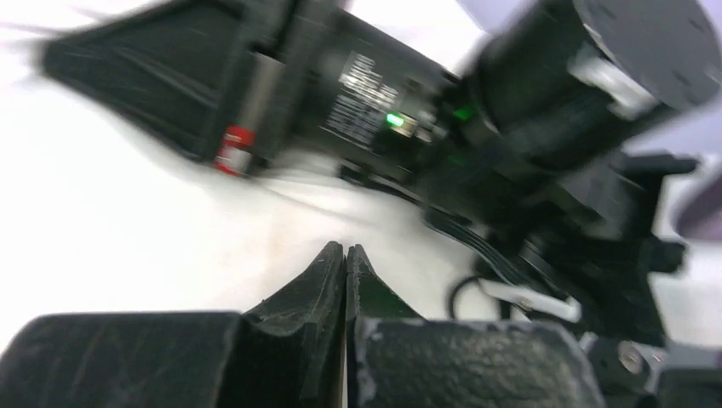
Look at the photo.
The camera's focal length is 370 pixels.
Q1. Say the depth of the spot at 231,64.
[A] 121 mm
[B] 80 mm
A1. A

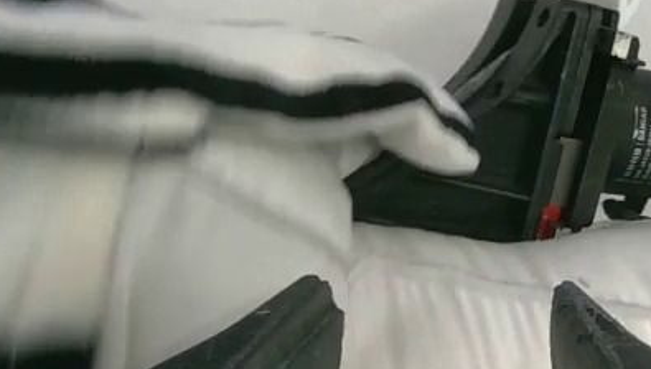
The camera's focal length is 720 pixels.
Q2. Say the depth of the spot at 600,4.
[A] 115 mm
[B] 398 mm
[C] 263 mm
[D] 174 mm
A2. C

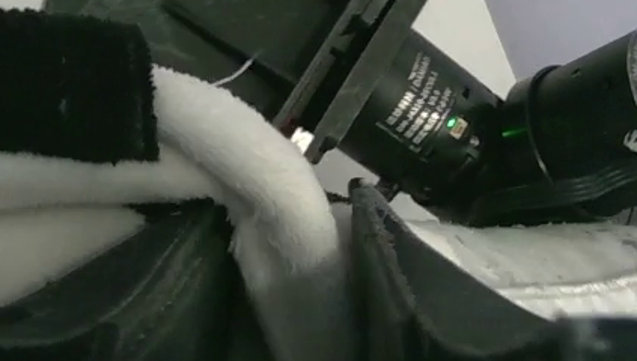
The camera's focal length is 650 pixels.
Q3. Say the depth of the spot at 490,205.
[A] 498 mm
[B] 234 mm
A3. B

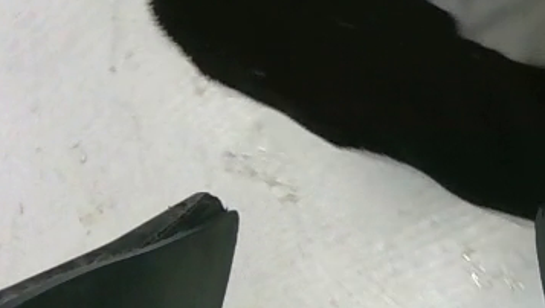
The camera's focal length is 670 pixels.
Q4. Say the depth of the spot at 283,290.
[A] 153 mm
[B] 98 mm
[C] 237 mm
A4. C

